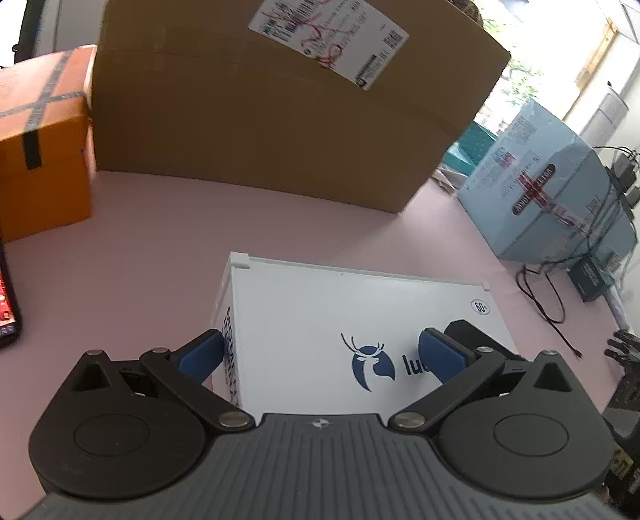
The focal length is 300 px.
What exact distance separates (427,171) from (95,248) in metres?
0.397

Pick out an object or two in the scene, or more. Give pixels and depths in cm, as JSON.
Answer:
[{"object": "pale blue carton", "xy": [548, 192], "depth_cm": 40.2}, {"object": "white shipping label", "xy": [328, 38], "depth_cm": 21.7}, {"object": "large brown cardboard box", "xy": [279, 104], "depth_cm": 26.5}]

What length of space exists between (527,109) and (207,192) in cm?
57.8

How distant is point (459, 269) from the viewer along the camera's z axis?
16.53 inches

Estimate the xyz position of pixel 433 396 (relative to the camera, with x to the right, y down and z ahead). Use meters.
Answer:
(0.030, 0.036, 0.070)

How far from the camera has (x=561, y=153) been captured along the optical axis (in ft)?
1.197

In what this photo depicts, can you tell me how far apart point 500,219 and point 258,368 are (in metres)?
0.546

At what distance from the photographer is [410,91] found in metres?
0.274

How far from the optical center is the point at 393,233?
1.333ft

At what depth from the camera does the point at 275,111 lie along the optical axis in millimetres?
271

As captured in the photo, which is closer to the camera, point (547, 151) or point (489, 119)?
point (547, 151)

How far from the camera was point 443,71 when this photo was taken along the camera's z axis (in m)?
0.256

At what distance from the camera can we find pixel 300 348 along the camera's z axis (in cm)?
12.9

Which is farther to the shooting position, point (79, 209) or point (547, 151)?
point (547, 151)

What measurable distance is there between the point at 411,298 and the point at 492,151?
50.2cm

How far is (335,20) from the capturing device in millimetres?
203

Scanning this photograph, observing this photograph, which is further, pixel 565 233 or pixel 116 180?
pixel 565 233

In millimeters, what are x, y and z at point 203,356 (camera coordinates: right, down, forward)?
(-49, 40, 114)
